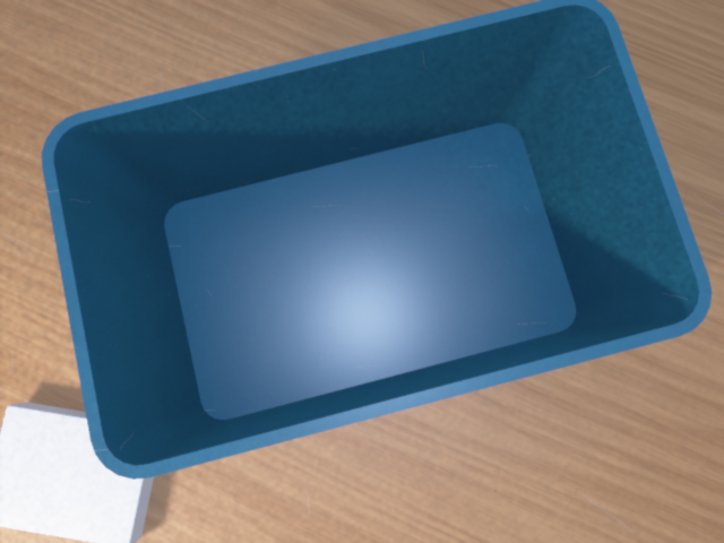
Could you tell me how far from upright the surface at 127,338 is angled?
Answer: roughly 0°
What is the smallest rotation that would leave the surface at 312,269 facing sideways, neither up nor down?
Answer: roughly 90°
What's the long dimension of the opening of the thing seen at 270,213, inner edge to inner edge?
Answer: roughly 35.0 centimetres
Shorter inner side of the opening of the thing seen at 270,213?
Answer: roughly 20.6 centimetres
